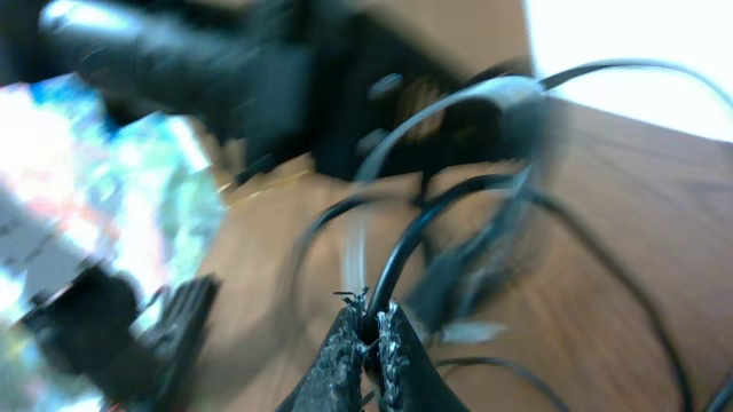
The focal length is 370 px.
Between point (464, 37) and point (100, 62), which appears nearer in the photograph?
point (100, 62)

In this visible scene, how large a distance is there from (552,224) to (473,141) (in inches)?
14.23

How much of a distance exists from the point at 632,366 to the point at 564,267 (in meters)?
0.122

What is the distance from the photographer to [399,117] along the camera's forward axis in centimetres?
13.9

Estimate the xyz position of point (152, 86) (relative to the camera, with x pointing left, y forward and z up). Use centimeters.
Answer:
(8.6, 15.1, 4.8)

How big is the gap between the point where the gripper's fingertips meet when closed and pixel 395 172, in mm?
71

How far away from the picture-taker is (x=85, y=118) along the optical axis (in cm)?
82.2

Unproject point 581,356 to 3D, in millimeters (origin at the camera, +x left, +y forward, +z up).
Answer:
(-177, 298, -124)

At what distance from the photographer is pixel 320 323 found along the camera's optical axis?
0.437m

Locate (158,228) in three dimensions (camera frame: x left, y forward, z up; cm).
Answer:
(52.3, 94.6, -6.2)

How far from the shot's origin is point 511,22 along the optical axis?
81.0 cm

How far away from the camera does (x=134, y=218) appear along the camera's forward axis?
92.8cm

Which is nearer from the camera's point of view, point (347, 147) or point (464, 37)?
point (347, 147)

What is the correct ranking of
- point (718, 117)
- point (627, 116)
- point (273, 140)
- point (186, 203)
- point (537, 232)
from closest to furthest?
point (273, 140), point (537, 232), point (718, 117), point (627, 116), point (186, 203)

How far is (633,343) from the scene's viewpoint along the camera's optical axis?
0.958ft

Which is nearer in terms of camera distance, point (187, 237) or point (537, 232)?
point (537, 232)

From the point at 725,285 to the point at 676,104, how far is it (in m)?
0.337

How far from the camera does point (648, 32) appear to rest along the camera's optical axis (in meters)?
0.533

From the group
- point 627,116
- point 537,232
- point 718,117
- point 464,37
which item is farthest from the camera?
point 464,37

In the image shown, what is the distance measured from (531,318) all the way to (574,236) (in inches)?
5.18

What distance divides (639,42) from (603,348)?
49.6cm

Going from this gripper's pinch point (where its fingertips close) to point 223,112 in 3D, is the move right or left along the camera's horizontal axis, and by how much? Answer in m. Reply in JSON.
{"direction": "left", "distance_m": 0.056}

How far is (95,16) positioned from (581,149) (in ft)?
2.063

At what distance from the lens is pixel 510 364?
12.31 inches

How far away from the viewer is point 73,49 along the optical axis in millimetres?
153

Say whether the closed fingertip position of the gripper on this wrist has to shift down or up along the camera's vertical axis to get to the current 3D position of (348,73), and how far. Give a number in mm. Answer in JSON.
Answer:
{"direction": "up", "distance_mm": 81}

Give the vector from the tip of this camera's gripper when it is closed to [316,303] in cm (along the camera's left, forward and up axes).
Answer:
(5.8, 37.4, -9.1)
